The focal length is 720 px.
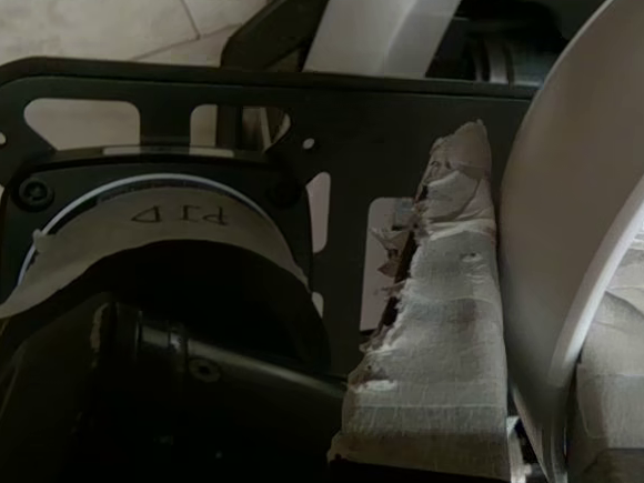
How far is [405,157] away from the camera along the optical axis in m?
0.266

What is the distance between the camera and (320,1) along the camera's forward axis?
481mm

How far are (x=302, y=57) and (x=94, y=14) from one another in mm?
248

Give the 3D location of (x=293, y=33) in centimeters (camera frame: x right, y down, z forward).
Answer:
(-1.7, -14.0, 49.1)

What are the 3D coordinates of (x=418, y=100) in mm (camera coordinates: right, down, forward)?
(35, -51, 259)

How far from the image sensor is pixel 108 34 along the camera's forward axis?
0.672 m

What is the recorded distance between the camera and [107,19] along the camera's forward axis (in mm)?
664

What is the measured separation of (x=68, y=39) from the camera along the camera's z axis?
66.9 cm

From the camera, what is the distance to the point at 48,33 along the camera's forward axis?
26.15 inches

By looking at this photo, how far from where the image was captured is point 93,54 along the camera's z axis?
0.677 meters

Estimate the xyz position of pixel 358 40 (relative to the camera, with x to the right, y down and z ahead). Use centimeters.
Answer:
(2.6, -13.5, 48.4)

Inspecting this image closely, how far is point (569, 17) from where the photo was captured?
49.2cm

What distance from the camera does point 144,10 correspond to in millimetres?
666
